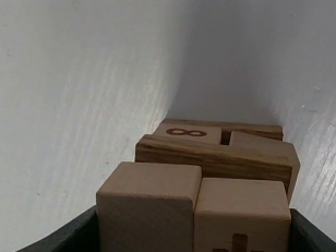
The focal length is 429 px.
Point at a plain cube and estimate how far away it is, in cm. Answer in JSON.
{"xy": [147, 219], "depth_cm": 13.2}
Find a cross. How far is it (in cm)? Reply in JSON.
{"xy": [241, 239], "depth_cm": 13.2}
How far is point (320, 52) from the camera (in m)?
0.201
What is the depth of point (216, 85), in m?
0.210
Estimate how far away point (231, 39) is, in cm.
20.3
